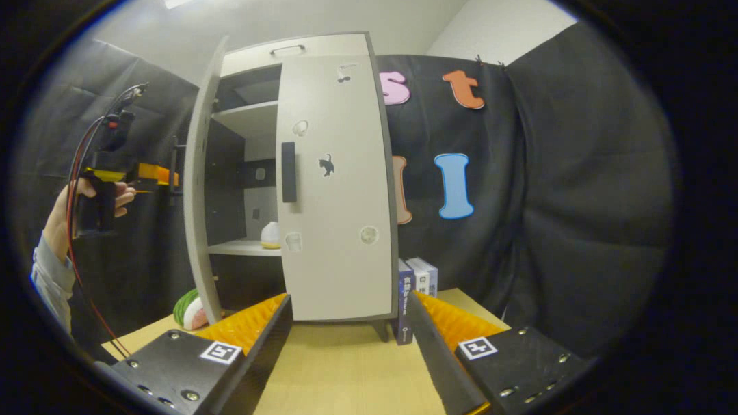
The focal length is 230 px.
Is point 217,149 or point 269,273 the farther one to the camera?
point 269,273

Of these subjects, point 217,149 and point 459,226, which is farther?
point 459,226

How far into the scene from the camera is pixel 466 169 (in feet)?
3.099

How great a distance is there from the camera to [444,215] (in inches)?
37.31

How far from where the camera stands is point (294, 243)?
48.4cm

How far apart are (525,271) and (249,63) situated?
5.341ft

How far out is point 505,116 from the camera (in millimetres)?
935

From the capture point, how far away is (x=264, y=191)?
2.589ft

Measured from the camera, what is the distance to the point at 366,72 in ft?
1.693

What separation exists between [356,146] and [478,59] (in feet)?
4.185

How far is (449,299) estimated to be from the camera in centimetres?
84.3

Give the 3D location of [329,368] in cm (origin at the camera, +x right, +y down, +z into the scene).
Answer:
(-8.3, 44.9, 39.7)

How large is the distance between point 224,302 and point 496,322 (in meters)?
0.902

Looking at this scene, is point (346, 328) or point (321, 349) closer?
point (321, 349)

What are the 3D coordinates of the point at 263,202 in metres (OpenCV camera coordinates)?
(-0.411, -0.021, 0.790)

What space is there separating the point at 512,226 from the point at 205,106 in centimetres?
140.3

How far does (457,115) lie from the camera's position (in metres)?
0.950

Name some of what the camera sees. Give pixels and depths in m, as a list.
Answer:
- cabinet [291,47]: 0.533 m
- counter [345,372]: 0.382 m
- shoe [270,235]: 0.543 m
